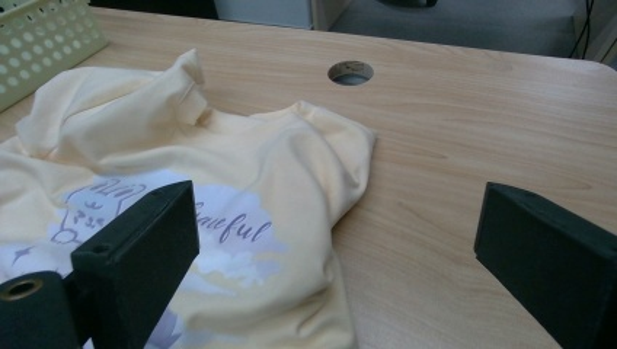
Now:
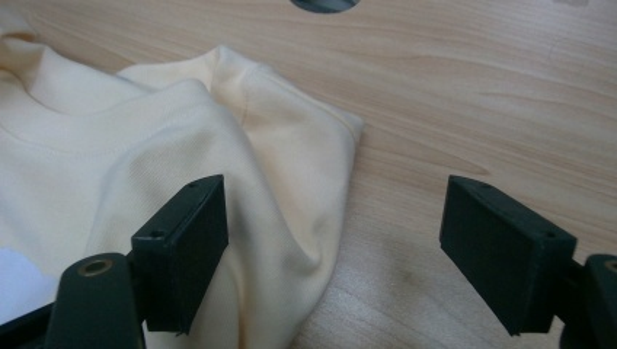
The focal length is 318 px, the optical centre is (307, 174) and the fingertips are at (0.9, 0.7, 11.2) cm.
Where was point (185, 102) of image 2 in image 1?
[289, 121]
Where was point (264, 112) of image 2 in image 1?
[326, 128]
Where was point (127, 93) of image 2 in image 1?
[257, 122]
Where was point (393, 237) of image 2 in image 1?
[394, 188]
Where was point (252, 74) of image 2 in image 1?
[318, 111]
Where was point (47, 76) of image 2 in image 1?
[215, 121]
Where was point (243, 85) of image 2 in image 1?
[314, 116]
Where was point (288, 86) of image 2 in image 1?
[337, 115]
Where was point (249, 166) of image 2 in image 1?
[325, 146]
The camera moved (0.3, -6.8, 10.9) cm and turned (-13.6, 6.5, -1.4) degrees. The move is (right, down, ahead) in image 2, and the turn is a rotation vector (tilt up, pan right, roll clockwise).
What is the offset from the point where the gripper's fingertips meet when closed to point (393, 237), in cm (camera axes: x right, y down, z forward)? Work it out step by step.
Same point in image 1: (394, 188)
Lens distortion: small
Without the rotation = (394, 188) rotated by (13.6, -6.5, 1.4) degrees = (358, 114)
Disparity in y = 114 − 237 = -123 px
Pixels from centre = 114 − 174 = -60 px
Depth = (focal length × move down − pixels from centre × move ahead) ÷ disparity = (318 × (-6.8) − (-60) × 10.9) ÷ (-123) = (-2162.4 − (-654)) ÷ (-123) = -1508.4 ÷ (-123) = 12.3 cm
Right of the camera = (x − centre x) × depth ÷ focal length = (393 − 307) × 12.3 ÷ 318 = 3.3 cm
Down from the camera = (y − centre y) × depth ÷ focal length = (237 − 174) × 12.3 ÷ 318 = 2.4 cm
Offset = (right, down, depth) − fingertips = (3.3, 2.4, 12.3) − (0.9, 0.7, 11.2) = (2.4, 1.7, 1.1) cm
Is that point where the fingertips would close? no
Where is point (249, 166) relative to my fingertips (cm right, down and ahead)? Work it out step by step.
Same point in image 1: (325, 146)
Lens distortion: small
Without the rotation = (325, 146) rotated by (13.6, -6.5, 1.4) degrees = (290, 67)
Disparity in y = 67 − 166 = -99 px
Pixels from centre = 67 − 174 = -107 px
Depth = (focal length × move down − pixels from centre × move ahead) ÷ disparity = (318 × (-6.8) − (-107) × 10.9) ÷ (-99) = (-2162.4 − (-1166.3)) ÷ (-99) = -996.1 ÷ (-99) = 10.1 cm
Right of the camera = (x − centre x) × depth ÷ focal length = (249 − 307) × 10.1 ÷ 318 = -1.8 cm
Down from the camera = (y − centre y) × depth ÷ focal length = (166 − 174) × 10.1 ÷ 318 = -0.3 cm
Offset = (right, down, depth) − fingertips = (-1.8, -0.3, 10.1) − (0.9, 0.7, 11.2) = (-2.7, -1.0, -1.1) cm
Is that point where the fingertips would close? maybe
